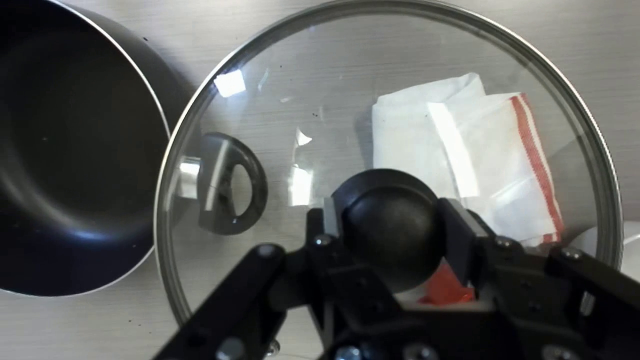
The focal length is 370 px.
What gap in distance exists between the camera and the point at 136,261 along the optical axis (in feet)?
1.069

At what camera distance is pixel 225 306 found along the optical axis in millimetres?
95

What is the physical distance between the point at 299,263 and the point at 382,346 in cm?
5.1

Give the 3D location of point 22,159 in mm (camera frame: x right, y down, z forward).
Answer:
(-321, -22, 397)

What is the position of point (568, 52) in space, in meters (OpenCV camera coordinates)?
(0.243, -0.125, 0.358)

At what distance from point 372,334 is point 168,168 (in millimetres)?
174

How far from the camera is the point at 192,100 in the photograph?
0.214m

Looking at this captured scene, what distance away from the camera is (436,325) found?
0.298 ft

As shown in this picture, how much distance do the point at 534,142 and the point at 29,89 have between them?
461 mm

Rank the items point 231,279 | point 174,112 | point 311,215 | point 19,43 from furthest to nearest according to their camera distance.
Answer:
point 19,43 > point 174,112 > point 311,215 > point 231,279

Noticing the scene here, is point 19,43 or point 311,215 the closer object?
point 311,215

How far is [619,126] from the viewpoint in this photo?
0.376 metres

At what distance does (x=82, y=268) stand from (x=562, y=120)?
0.419 meters

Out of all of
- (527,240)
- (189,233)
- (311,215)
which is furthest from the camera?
(189,233)

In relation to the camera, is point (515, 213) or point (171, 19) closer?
point (515, 213)

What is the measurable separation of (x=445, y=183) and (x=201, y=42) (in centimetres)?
28.1

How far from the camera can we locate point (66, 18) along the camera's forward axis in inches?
13.40

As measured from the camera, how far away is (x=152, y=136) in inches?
15.29

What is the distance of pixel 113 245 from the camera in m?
0.394

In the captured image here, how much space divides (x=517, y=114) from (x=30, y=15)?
40.2 cm

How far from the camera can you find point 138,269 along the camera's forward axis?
17.03 inches

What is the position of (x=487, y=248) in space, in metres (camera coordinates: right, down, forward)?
(0.056, 0.023, 0.122)

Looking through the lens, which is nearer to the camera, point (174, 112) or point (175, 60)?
point (174, 112)
